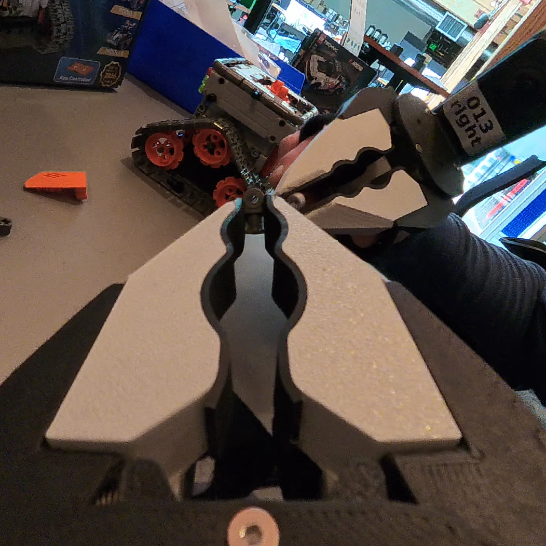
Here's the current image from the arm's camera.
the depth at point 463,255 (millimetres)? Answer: 384 mm
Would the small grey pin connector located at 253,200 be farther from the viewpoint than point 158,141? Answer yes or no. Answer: no
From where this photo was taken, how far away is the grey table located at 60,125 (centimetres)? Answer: 35.4 cm
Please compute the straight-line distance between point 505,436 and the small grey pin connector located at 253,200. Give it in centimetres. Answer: 9.6 cm
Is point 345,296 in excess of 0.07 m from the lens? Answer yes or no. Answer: yes
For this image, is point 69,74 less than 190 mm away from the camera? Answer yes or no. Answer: no
